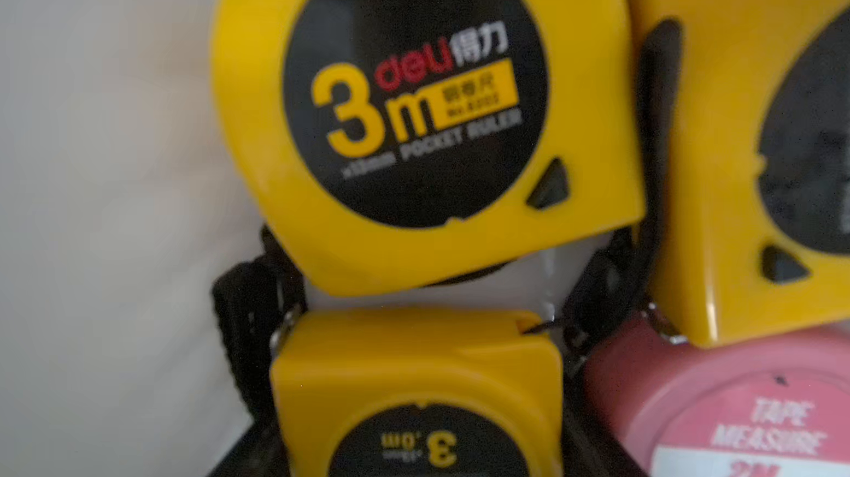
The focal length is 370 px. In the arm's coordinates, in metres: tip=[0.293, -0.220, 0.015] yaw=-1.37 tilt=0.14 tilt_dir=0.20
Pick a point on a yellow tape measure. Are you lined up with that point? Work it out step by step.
Yellow tape measure: pixel (415, 358)
Spot straight below the gripper: (428, 396)
Error right in the image ≈ -0.002 m
Error up in the image ≈ 0.029 m
Image right, in the arm's axes = (cos(yaw), sin(yaw)) = (cos(-1.37), sin(-1.37)) = (0.199, -0.980)
Image up, in the arm's axes = (-sin(yaw), cos(yaw)) = (0.980, 0.199)
Move = error right · image right + error up · image up = -0.002 · (0.199, -0.980) + 0.029 · (0.980, 0.199) = (0.028, 0.008) m
Goal = tip + move = (0.293, -0.220) + (0.028, 0.008) = (0.321, -0.212) m
Length of the move = √(0.028² + 0.008²) = 0.029 m
Lined up (within 0.02 m)? 0.029 ≥ 0.02, so no
